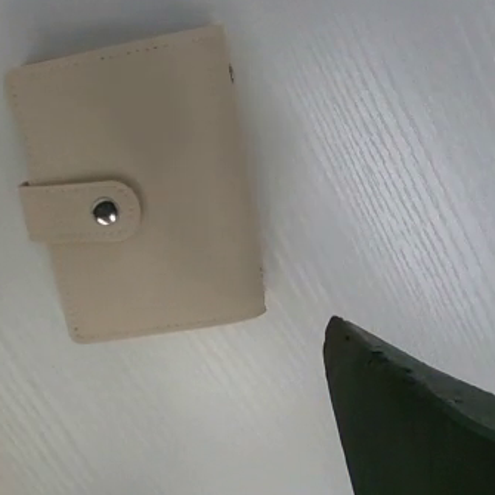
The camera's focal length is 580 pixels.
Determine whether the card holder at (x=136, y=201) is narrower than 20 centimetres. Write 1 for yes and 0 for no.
1
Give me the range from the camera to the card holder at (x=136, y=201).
20.9 centimetres.
